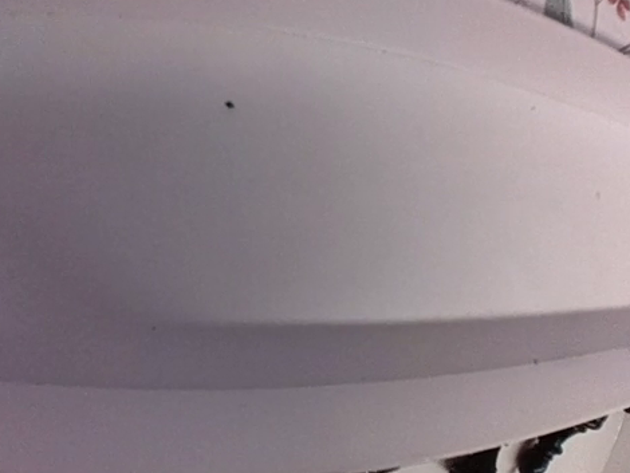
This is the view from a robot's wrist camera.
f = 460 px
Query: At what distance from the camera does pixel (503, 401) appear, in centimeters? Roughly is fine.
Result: 10 cm
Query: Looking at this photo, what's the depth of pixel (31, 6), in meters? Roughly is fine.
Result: 0.07 m
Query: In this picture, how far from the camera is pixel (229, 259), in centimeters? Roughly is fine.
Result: 9 cm
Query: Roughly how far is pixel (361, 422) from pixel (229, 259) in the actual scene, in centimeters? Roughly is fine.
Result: 4 cm
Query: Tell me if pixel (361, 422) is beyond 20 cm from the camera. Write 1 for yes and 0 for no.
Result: 0
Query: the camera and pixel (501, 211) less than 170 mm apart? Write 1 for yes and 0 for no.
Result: 1
